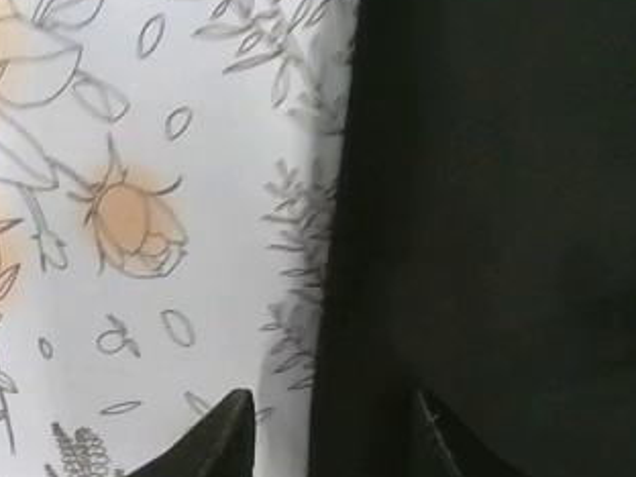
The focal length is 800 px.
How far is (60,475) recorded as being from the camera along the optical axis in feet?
0.548

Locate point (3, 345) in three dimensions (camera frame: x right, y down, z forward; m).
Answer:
(-0.063, 0.022, 0.160)

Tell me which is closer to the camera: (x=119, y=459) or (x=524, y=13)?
(x=524, y=13)

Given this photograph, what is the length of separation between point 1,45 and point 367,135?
6.7cm

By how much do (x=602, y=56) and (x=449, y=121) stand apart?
28 millimetres

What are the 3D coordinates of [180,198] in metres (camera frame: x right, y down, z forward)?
(-0.026, -0.007, 0.151)

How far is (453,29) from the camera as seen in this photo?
139mm

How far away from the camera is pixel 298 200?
0.492 feet

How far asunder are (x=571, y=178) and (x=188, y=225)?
2.78 inches

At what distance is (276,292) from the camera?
6.08 inches

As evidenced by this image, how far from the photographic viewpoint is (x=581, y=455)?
0.156m

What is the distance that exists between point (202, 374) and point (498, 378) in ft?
0.192

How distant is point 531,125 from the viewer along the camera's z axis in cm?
14.2

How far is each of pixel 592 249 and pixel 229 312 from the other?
0.228ft

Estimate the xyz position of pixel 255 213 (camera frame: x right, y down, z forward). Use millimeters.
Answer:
(-12, -5, 151)

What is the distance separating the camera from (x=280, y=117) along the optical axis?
0.146m

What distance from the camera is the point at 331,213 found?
0.150m

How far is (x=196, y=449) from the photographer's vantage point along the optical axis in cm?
11.0

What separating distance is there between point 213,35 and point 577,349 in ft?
0.291
